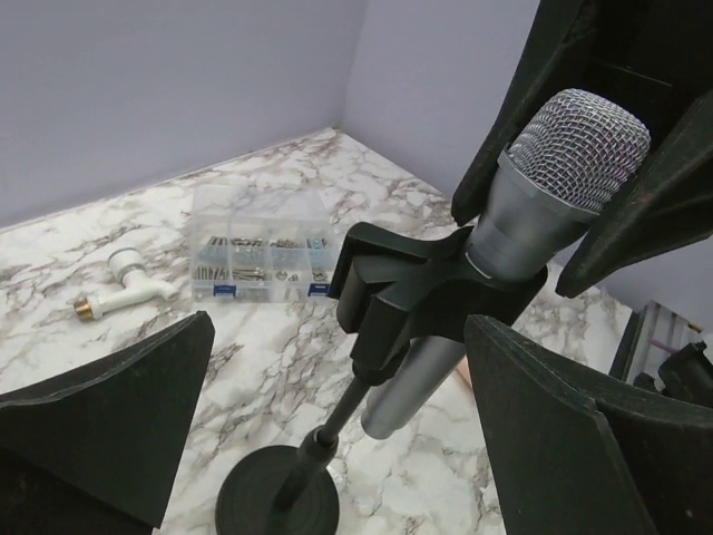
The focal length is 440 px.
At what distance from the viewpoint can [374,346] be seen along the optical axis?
0.18 m

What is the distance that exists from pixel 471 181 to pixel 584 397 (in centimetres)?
12.6

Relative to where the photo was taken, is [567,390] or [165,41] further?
[165,41]

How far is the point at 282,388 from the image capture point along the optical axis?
48.6 centimetres

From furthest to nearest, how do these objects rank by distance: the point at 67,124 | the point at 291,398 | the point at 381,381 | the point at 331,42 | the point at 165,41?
1. the point at 331,42
2. the point at 165,41
3. the point at 67,124
4. the point at 291,398
5. the point at 381,381

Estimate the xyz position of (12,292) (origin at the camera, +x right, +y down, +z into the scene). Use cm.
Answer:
(-39.4, 2.2, 49.0)

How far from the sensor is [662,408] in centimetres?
7.1

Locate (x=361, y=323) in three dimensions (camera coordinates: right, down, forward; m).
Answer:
(0.001, 0.020, 0.174)

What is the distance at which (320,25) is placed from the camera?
2.605 ft

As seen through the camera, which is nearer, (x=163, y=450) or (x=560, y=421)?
(x=560, y=421)

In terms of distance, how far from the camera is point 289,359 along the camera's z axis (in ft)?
1.70

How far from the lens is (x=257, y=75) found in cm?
74.8

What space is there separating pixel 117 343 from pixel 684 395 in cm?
63.3

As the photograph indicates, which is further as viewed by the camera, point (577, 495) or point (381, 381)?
point (381, 381)

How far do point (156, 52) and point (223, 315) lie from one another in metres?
0.37

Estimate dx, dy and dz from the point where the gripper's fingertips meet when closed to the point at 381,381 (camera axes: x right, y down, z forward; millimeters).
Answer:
(18, 36, 72)

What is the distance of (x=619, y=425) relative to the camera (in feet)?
0.21

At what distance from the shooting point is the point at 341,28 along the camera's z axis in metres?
0.84

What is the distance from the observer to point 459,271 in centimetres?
18.7

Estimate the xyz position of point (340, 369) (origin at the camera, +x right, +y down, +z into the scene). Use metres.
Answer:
(-0.023, 0.116, 0.524)

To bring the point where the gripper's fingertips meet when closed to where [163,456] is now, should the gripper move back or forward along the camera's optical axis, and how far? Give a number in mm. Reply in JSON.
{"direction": "back", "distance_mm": 38}

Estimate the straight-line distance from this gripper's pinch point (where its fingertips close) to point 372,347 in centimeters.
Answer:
3.2

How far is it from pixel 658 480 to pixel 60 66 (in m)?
0.66

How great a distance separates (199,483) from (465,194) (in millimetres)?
361

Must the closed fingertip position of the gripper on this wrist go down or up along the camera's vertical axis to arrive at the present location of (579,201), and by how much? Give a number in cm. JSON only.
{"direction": "up", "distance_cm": 4.4}

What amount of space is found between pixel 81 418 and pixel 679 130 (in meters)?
0.19

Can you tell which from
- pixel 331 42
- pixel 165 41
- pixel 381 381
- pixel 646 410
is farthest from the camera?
pixel 331 42
